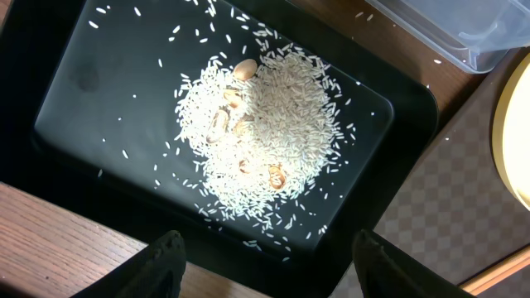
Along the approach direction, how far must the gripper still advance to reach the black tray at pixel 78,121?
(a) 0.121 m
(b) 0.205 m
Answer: a
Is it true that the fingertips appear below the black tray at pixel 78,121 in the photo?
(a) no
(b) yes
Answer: b
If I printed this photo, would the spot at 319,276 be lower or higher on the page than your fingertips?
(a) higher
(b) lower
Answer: b
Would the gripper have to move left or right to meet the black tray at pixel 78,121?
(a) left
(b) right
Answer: a
